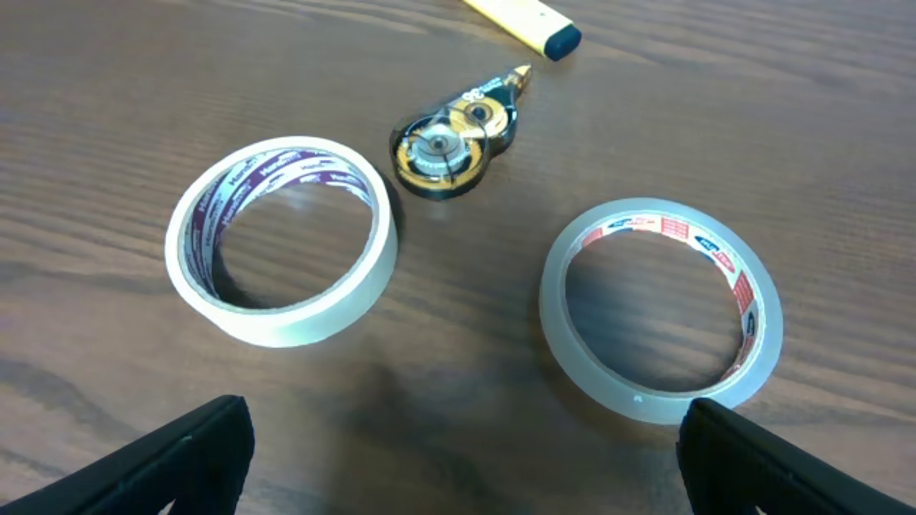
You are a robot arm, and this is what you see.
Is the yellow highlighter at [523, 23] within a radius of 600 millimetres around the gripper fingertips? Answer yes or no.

Yes.

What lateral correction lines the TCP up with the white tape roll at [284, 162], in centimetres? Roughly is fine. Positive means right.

-8

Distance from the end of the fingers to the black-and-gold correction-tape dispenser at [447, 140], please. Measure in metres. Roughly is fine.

0.15

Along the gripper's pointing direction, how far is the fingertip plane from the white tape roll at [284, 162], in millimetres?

140

